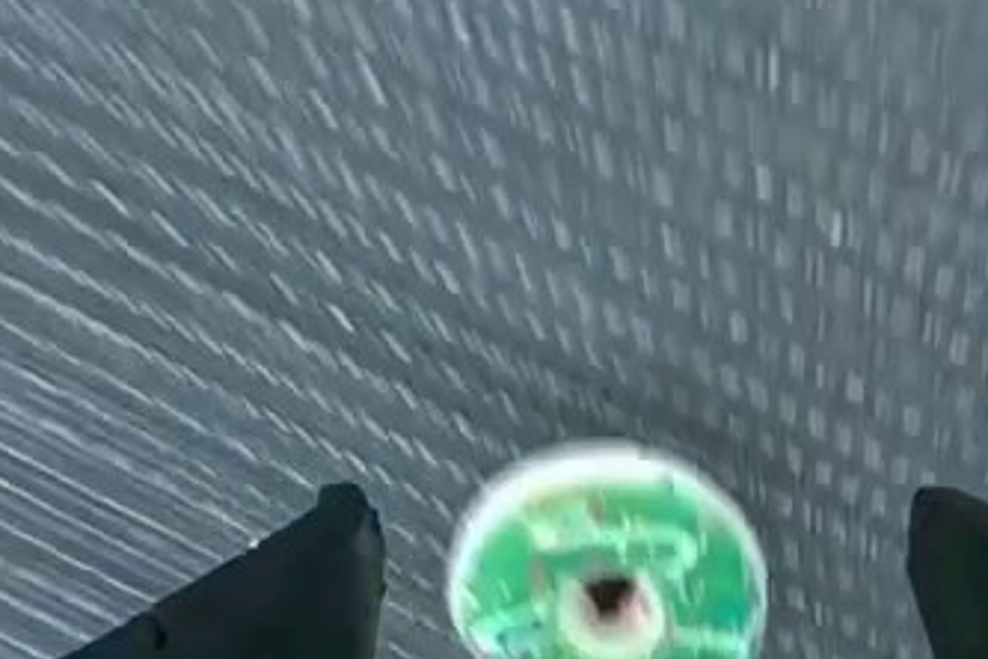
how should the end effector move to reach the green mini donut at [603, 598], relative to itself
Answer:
left: 0.004m; down: 0.031m; forward: 0.031m
